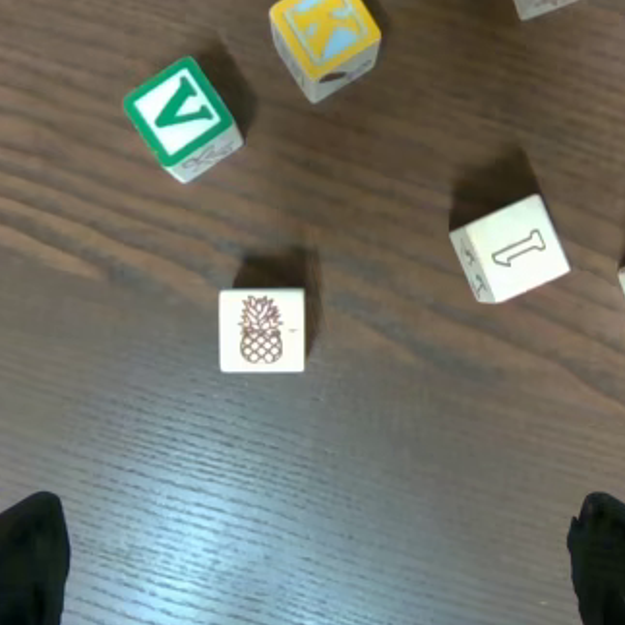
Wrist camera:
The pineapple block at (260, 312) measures 0.030m across.
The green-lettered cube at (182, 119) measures 0.030m across.
